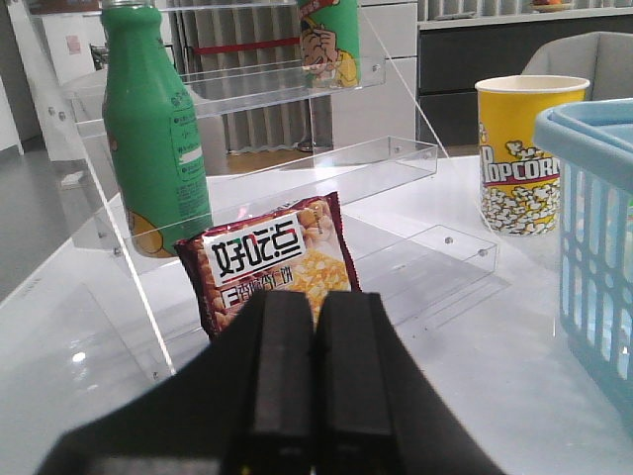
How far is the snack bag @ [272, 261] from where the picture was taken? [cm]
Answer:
Around 37.0 cm
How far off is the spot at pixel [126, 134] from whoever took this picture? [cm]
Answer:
Around 34.3 cm
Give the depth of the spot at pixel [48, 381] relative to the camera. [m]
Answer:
Around 0.408 m
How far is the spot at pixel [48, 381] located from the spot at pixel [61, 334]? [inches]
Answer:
Around 2.8 in
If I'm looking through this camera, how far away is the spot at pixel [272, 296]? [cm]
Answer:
Around 11.2 cm
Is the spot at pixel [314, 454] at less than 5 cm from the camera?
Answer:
No
